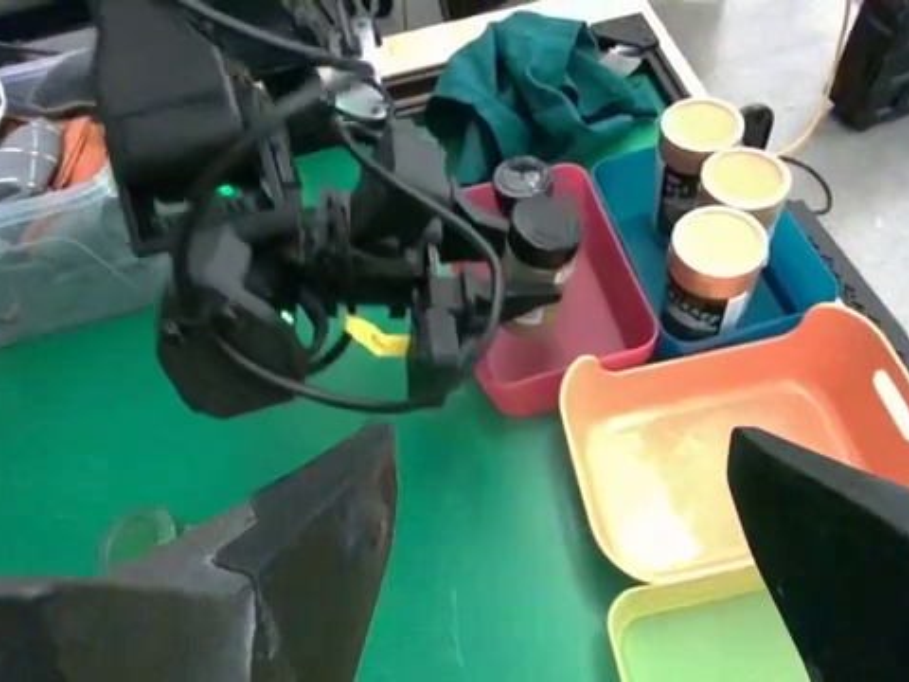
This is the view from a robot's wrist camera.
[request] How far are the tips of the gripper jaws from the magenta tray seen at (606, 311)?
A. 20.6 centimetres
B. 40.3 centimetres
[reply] B
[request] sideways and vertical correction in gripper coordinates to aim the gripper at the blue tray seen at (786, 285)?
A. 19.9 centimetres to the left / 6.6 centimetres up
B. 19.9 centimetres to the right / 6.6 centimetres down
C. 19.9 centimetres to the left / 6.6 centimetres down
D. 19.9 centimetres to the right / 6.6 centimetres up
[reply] B
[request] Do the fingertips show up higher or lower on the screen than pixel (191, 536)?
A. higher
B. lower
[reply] A
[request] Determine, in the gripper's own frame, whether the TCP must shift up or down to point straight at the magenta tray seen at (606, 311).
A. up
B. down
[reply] B
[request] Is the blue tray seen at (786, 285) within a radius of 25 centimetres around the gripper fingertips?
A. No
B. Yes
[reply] A
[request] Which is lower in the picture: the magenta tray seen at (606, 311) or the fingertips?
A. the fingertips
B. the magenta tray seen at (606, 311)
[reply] A
